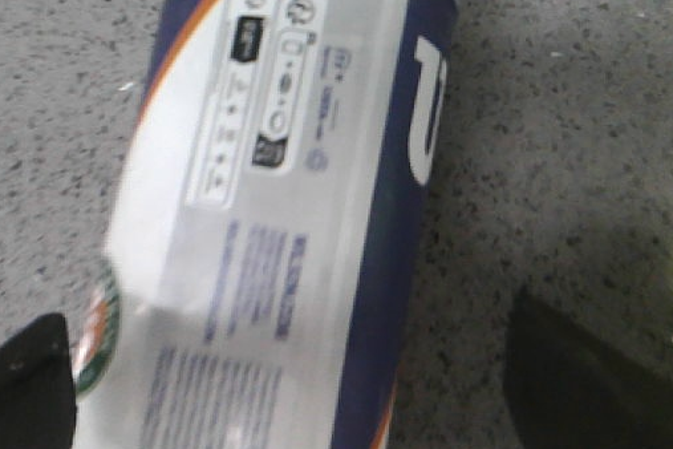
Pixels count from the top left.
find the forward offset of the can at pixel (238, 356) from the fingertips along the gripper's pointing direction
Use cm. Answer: 0.9 cm
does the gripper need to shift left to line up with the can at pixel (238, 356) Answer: yes
